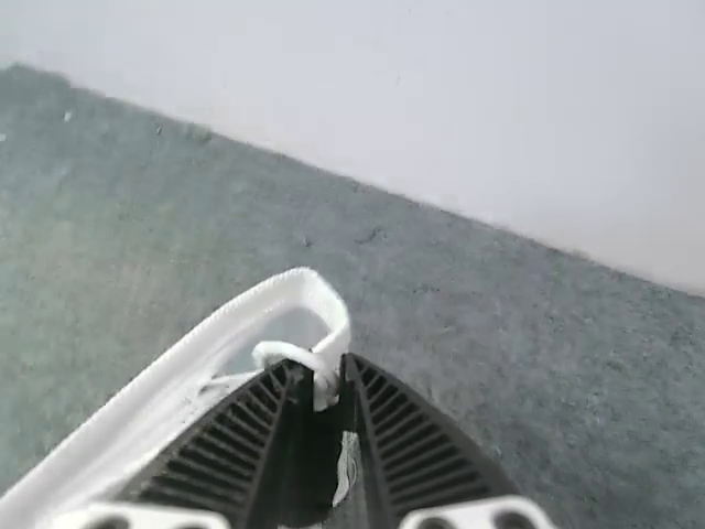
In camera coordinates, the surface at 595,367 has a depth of 370 millimetres.
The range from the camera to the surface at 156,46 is 471 millimetres.
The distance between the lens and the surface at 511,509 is 75 millimetres.
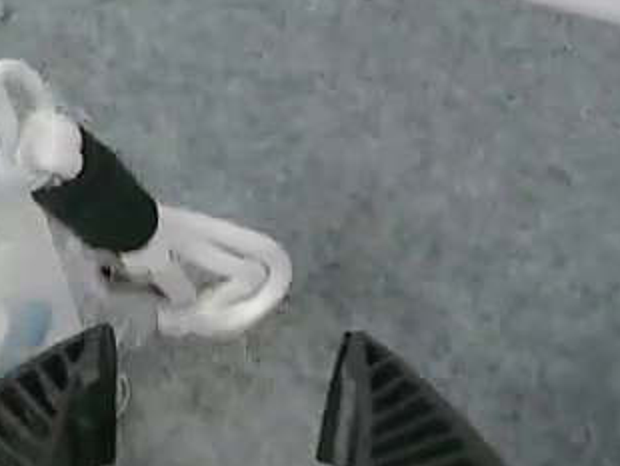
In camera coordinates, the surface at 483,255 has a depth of 381 millimetres.
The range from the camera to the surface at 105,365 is 121 millimetres.
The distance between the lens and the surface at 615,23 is 449 millimetres.
